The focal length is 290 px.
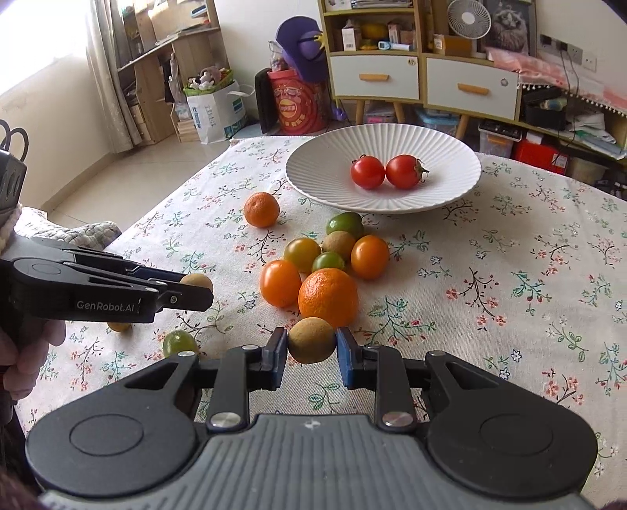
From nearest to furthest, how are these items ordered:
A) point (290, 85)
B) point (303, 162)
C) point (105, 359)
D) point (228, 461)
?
point (228, 461), point (105, 359), point (303, 162), point (290, 85)

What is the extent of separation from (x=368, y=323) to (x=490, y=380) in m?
0.131

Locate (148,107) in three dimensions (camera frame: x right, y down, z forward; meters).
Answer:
(-1.173, -1.147, 1.635)

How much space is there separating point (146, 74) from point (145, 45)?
0.339m

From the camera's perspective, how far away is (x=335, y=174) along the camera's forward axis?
1.028ft

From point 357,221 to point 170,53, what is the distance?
6.082 feet

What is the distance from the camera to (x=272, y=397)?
17.0 centimetres

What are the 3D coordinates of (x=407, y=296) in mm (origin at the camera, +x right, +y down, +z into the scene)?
(70, 22, 205)

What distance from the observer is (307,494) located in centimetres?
3.7

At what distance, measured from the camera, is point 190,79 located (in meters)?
1.247

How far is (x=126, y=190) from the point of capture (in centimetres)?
131.6

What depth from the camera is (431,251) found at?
23.0 centimetres

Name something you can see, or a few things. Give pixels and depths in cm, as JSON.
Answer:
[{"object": "big orange", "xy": [328, 297], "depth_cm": 17.7}, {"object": "green fruit", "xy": [179, 342], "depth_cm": 18.1}, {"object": "similar brownish fruit", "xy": [312, 339], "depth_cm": 12.4}]

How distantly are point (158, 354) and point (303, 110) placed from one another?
1.309m

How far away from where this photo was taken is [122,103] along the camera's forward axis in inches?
59.99

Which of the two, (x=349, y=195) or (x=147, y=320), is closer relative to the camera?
(x=147, y=320)

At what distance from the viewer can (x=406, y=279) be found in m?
0.216

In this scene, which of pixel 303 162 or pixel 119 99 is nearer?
pixel 303 162
